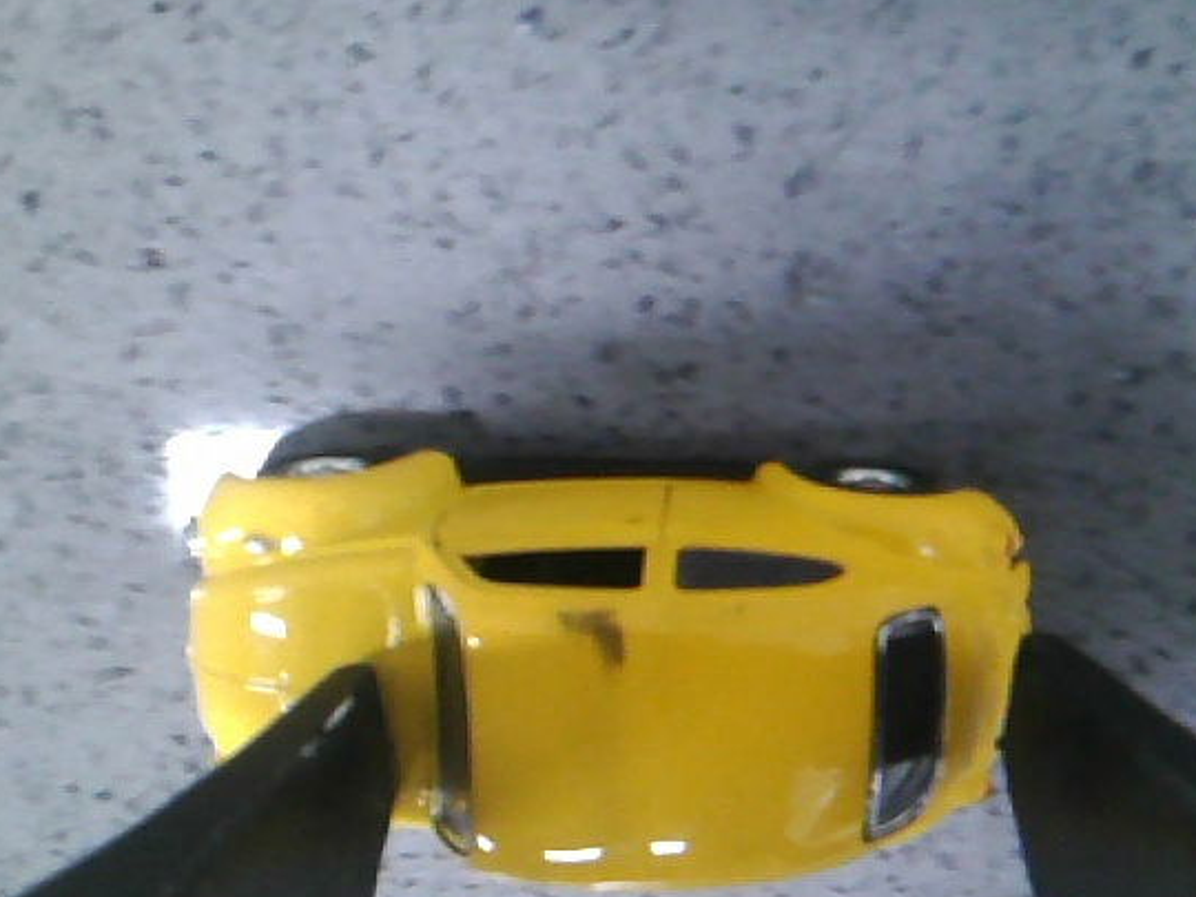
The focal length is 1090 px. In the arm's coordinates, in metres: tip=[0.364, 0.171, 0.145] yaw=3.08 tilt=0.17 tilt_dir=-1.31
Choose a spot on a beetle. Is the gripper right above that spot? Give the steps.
Beetle: at (627, 663)
Going straight down, the gripper lands at: (716, 734)
Error right in the picture ≈ -0.009 m
Error up in the picture ≈ 0.010 m
Picture right, in the arm's axes = (cos(yaw), sin(yaw)) = (cos(3.08), sin(3.08)) = (-0.998, 0.062)
Picture up, in the arm's axes = (-sin(yaw), cos(yaw)) = (-0.062, -0.998)
Move = error right × picture right + error up × picture up = -0.009 × (-0.998, 0.062) + 0.010 × (-0.062, -0.998) = (0.008, -0.011) m
New position = tip + move = (0.364, 0.171) + (0.008, -0.011) = (0.372, 0.160) m
Distance to move = √(0.008² + (-0.011)²) = 0.014 m
Lined up (within 0.02 m)? 0.014 < 0.02, so yes
